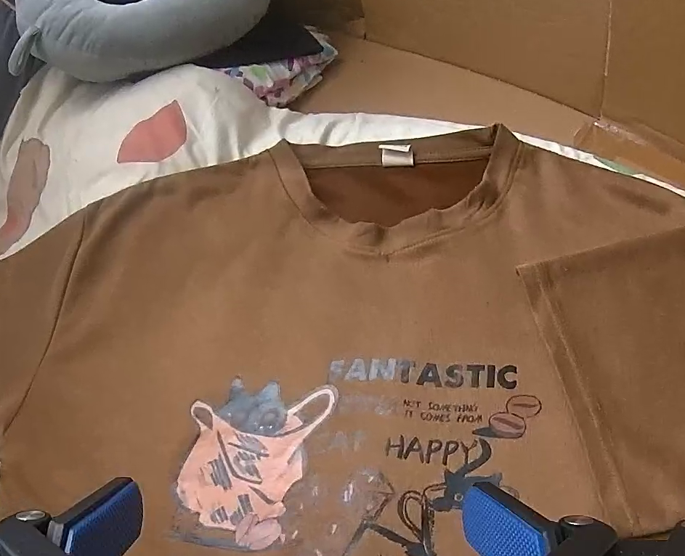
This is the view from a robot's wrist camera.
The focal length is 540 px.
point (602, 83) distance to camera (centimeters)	42.7
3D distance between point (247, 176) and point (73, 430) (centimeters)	24.7
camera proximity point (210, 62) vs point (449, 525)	point (449, 525)
